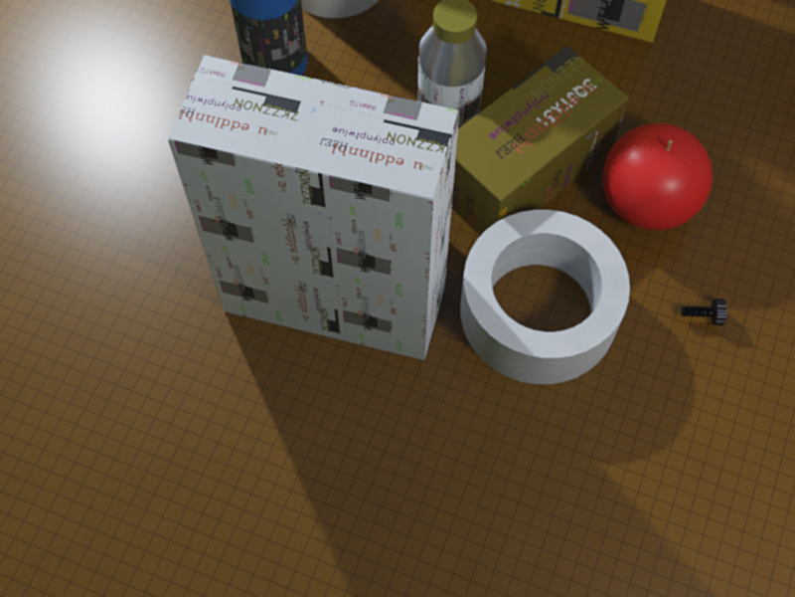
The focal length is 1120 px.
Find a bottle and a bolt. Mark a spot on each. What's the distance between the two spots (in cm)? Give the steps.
Bottle: pixel (452, 60), depth ≈ 78.5 cm
Bolt: pixel (711, 311), depth ≈ 79.4 cm
Offset in the image plane ≈ 25.5 cm
Depth offset = 79.4 − 78.5 = 0.9 cm
Total distance = √(offset in the image plane² + depth offset²) = √(25.5² + 0.9²) = 25.5 cm
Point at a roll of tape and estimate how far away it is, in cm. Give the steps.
Pixel: (561, 253)
Opposite edges: (514, 379), (569, 214)
Size in pixels = √((569 − 514)² + (379 − 214)²) = 174 px
Physical size ≈ 12.2 cm
Depth = focal length × physical size ÷ size in pixels = 1120 × 12.2 ÷ 174 = 78.5 cm
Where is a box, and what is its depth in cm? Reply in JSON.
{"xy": [535, 140], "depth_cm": 79.2}
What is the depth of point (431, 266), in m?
0.67
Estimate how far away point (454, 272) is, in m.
0.82
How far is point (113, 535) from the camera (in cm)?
73.7
